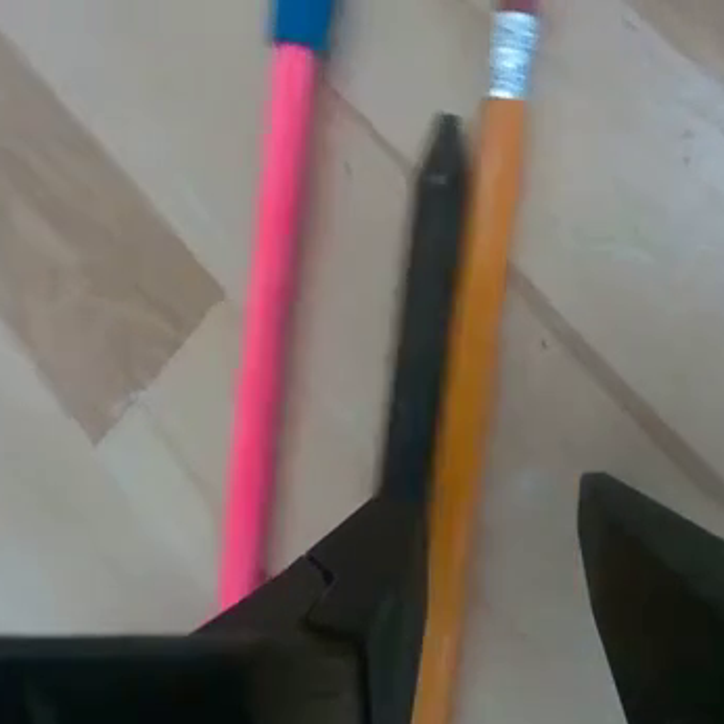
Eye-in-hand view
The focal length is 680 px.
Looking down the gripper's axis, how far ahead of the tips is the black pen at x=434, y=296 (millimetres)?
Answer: 22mm
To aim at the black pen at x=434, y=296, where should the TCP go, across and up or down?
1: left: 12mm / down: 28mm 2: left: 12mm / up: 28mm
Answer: 2
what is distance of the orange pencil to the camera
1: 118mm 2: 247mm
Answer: 1
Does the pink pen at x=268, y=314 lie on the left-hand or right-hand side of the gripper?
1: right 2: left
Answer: 2
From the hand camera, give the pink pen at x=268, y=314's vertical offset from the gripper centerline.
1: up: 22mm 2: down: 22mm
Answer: 1
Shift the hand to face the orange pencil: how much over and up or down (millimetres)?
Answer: left: 4mm / up: 18mm
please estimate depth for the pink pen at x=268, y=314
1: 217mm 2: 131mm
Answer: 2
